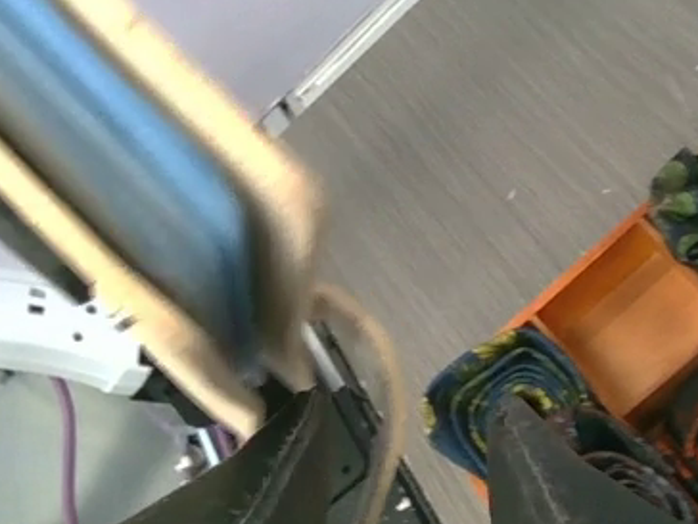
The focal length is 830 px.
Tell me how far into the scene point (336, 179) sits, measured from the camera.
a: 96 cm
b: 135 cm
c: 69 cm
c
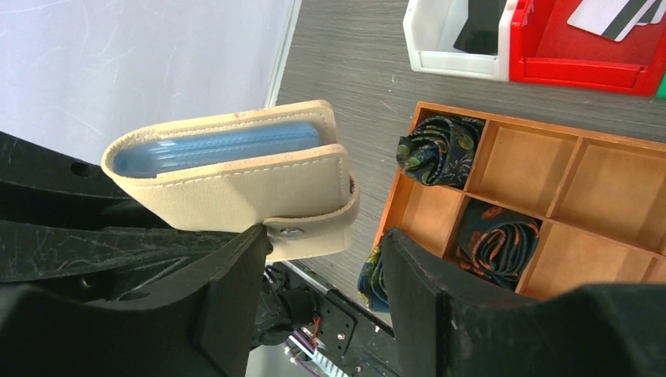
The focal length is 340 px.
Tell me how far into the scene point (206, 246) sits, measured from the camera.
a: 45 cm
b: 14 cm
c: 8 cm
d: 25 cm
b
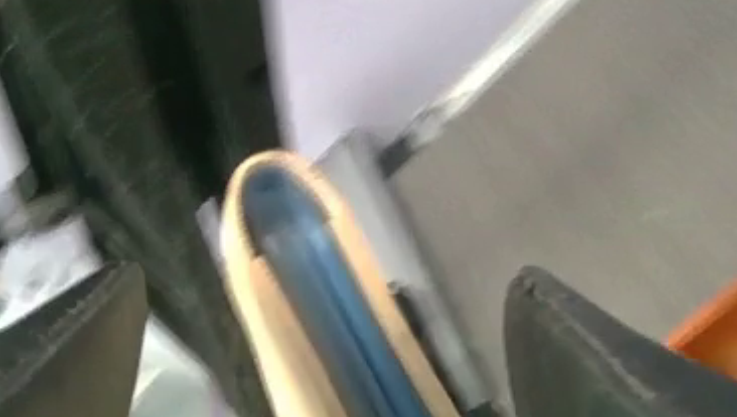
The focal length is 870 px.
Tell me how far into the scene point (701, 172) sits, measured from the camera.
a: 30 cm
b: 59 cm
c: 21 cm
d: 42 cm
b
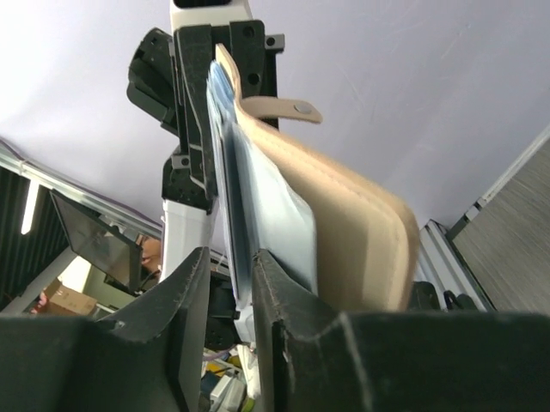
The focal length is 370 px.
Tell me how far into the scene point (220, 324) sits, measured from the camera.
a: 50 cm
b: 32 cm
c: 120 cm
d: 77 cm
a
